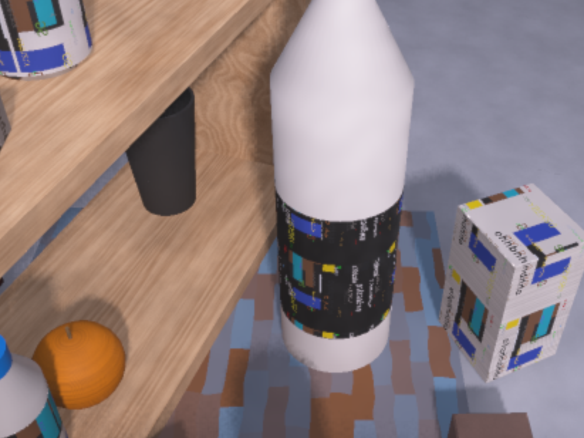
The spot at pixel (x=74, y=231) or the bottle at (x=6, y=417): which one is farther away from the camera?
The spot at pixel (x=74, y=231)
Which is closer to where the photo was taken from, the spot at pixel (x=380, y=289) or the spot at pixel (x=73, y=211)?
The spot at pixel (x=380, y=289)
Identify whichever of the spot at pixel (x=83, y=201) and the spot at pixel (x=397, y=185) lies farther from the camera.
The spot at pixel (x=83, y=201)
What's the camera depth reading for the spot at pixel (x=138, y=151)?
0.618 m
